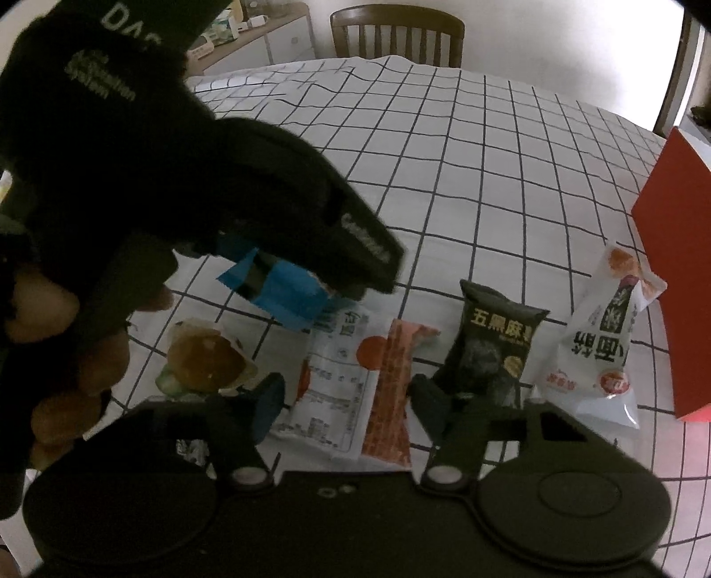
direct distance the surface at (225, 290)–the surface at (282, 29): 96.6 centimeters
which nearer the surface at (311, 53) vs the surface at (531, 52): The surface at (531, 52)
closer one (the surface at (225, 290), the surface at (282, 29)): The surface at (225, 290)
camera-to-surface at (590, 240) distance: 21.9 centimeters
